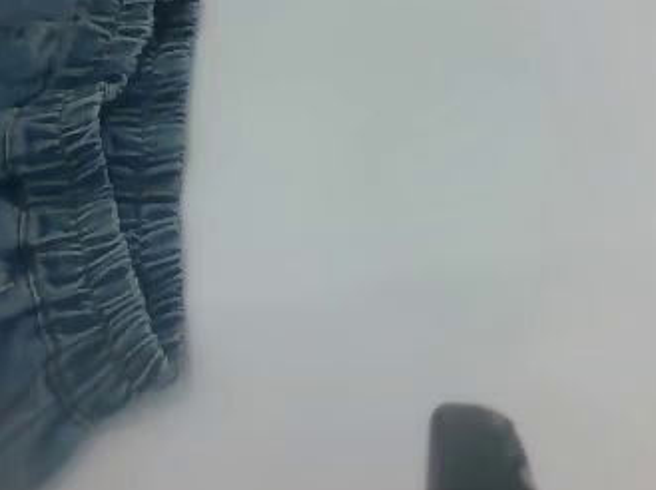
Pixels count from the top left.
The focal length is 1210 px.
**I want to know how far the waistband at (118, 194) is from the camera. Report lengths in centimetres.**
50.9 cm

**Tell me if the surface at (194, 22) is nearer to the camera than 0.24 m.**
no

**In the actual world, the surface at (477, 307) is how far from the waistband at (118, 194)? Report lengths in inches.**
6.2 in

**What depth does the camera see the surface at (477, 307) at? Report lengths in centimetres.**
47.4 cm

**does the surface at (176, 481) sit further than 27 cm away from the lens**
yes

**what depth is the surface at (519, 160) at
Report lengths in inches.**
19.8 in

